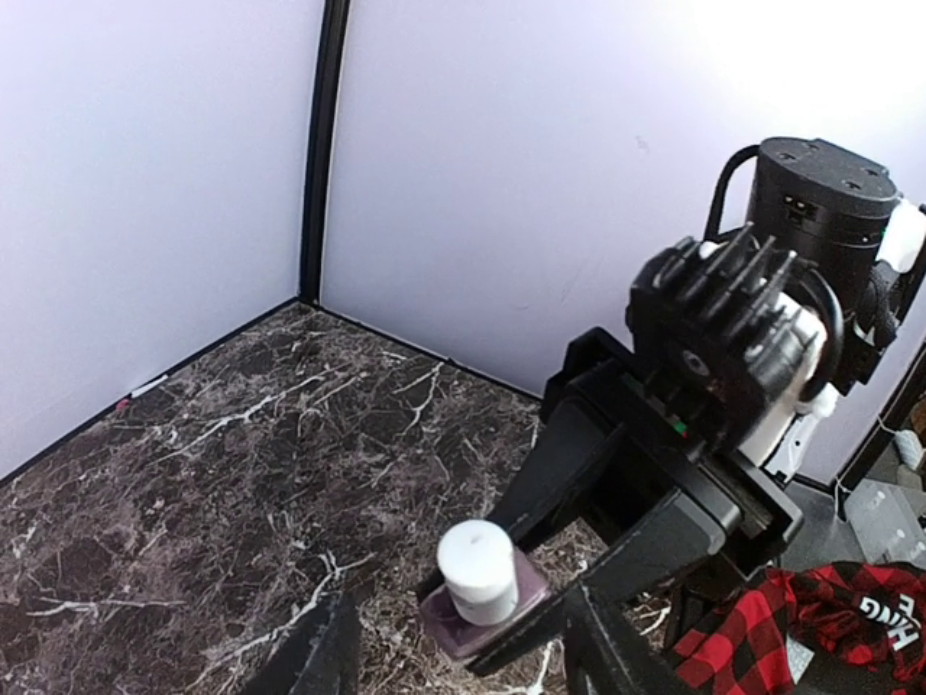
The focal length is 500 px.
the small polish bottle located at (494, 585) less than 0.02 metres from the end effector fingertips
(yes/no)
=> Yes
